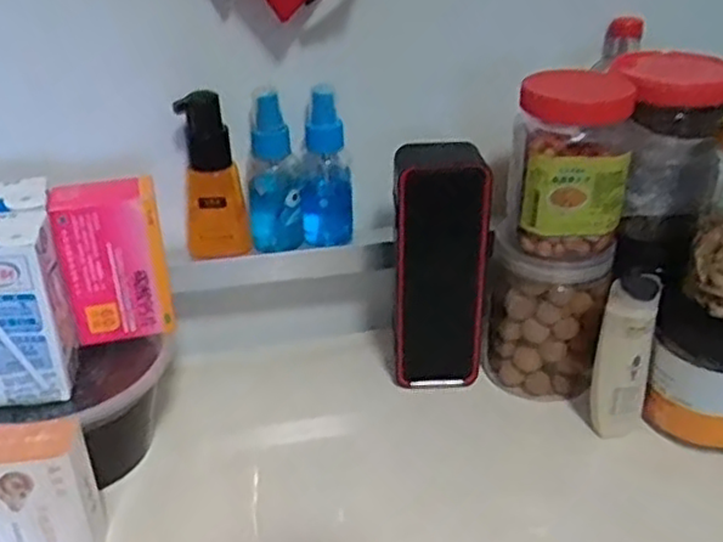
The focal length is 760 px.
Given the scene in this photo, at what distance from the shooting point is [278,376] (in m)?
0.589

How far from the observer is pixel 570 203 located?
1.567 ft

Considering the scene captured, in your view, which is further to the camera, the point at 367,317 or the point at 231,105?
the point at 367,317

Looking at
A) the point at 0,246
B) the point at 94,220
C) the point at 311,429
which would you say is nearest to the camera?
the point at 0,246

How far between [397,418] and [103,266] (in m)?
0.226

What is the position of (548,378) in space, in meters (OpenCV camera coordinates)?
(0.136, 0.078, 0.552)

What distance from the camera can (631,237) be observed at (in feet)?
1.700

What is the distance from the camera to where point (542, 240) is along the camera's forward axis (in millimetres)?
499

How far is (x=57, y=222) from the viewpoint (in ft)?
1.451

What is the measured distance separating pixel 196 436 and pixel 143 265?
145 millimetres

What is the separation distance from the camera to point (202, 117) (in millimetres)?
515

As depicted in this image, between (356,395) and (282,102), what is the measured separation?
0.725 ft

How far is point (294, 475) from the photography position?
0.509m

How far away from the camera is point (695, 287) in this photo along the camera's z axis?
1.628 feet

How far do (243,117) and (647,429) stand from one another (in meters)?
0.353

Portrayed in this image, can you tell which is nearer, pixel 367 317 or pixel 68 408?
pixel 68 408

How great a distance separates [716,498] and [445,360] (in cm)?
19.8

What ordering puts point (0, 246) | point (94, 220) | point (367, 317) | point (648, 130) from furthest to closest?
point (367, 317)
point (648, 130)
point (94, 220)
point (0, 246)

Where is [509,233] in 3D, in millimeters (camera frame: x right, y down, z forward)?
(99, -25, 508)

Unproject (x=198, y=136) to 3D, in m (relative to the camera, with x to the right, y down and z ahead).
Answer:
(-0.111, -0.091, 0.518)

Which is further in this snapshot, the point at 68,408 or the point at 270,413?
the point at 270,413

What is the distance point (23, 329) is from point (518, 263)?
31.0 cm

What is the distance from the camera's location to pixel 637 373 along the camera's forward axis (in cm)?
50.1
